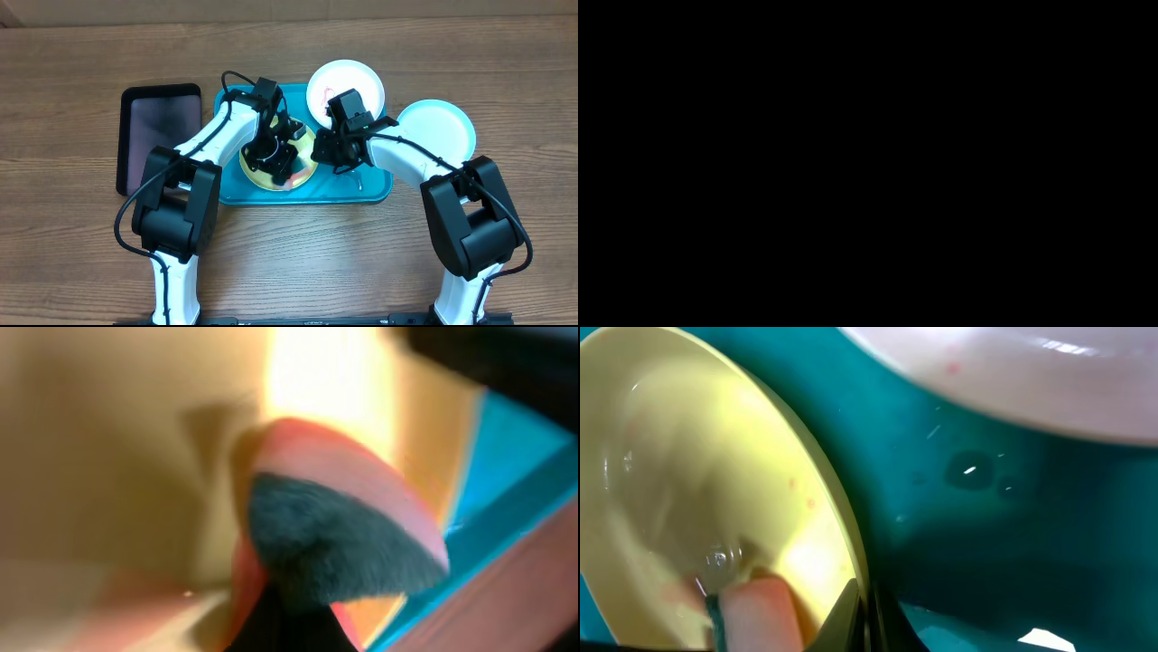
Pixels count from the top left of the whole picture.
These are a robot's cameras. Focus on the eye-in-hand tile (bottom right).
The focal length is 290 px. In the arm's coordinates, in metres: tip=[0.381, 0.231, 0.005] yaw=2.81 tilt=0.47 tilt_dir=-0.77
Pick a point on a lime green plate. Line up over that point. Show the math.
Lime green plate: at (687, 482)
Going straight down, the gripper lands at: (877, 581)
Gap right in the image ≈ -0.103 m
Gap up in the image ≈ 0.026 m
Image right, in the arm's axes = (cos(yaw), sin(yaw)) = (cos(2.81), sin(2.81)) = (-0.946, 0.326)
Image up, in the arm's axes = (-sin(yaw), cos(yaw)) = (-0.326, -0.946)
Move = gap right × image right + gap up × image up = -0.103 × (-0.946, 0.326) + 0.026 × (-0.326, -0.946) = (0.089, -0.058) m
Goal = tip + move = (0.381, 0.231) + (0.089, -0.058) = (0.470, 0.173) m
Length of the move = √(0.089² + (-0.058)²) = 0.106 m
Lined up before moving (within 0.02 m)? 0.106 ≥ 0.02, so no
